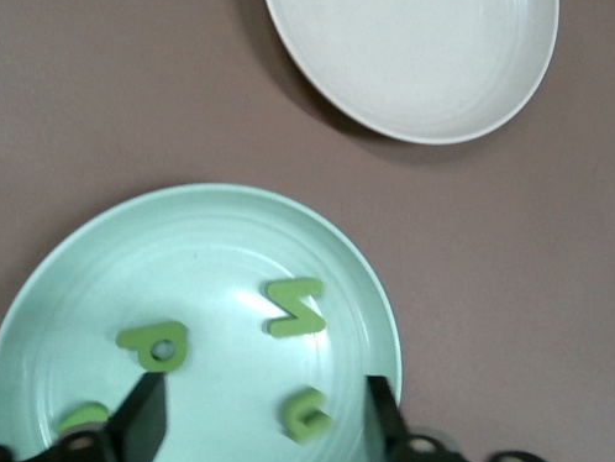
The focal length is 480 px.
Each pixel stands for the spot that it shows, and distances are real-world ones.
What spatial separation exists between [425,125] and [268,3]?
0.115 meters

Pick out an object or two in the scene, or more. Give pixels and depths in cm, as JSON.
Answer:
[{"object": "green plate", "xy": [219, 261], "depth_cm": 24.7}, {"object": "small green letter", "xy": [304, 416], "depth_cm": 25.9}]

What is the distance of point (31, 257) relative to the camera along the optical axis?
224 mm

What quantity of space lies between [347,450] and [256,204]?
14.3 centimetres

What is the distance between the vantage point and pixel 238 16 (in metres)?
0.261

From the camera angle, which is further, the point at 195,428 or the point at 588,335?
the point at 588,335

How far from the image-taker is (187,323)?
0.242 meters

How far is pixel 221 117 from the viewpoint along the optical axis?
0.256 metres

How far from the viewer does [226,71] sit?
25.8 cm

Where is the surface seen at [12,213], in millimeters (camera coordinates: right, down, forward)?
(-139, -8, 221)

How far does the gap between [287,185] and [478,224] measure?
131 millimetres

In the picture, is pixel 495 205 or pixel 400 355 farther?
pixel 495 205

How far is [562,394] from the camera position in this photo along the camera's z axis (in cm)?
33.2

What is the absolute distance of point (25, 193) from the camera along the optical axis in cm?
22.3

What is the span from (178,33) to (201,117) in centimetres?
4.6

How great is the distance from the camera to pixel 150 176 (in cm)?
24.3

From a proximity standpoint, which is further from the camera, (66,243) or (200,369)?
(200,369)

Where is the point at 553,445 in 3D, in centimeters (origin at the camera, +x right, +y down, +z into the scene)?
(16.7, 14.6, 32.8)
